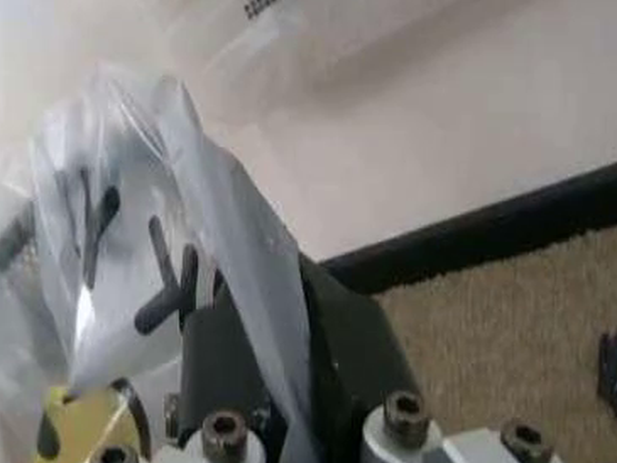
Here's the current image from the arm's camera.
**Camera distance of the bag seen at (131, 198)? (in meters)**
around 0.139 meters

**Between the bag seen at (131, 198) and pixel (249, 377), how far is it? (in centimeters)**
around 6.0 centimeters

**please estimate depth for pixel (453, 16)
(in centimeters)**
around 42.9 centimeters

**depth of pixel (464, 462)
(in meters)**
around 0.077 meters

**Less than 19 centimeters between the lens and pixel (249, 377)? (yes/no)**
yes

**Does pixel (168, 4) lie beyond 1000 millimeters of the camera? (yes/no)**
no

